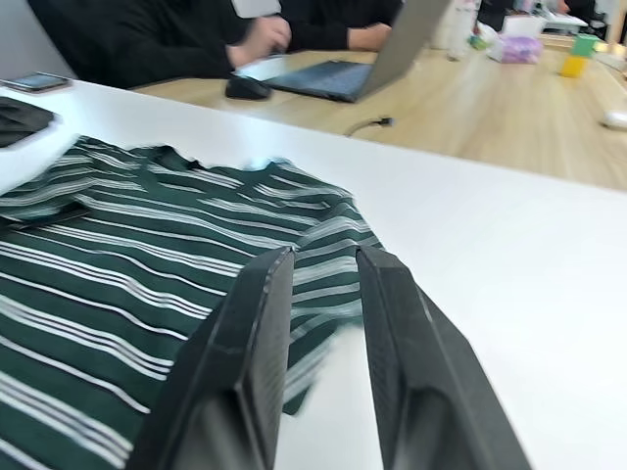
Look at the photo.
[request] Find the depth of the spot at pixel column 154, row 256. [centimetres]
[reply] 21.9
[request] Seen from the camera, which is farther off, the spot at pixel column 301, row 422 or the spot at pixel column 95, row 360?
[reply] spot at pixel column 95, row 360
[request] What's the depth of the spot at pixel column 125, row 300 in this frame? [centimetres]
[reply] 19.0
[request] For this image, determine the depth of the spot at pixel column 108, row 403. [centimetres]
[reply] 14.6
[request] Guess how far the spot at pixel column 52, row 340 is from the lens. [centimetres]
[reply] 17.0
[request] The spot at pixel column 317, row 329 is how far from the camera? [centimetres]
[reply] 17.0
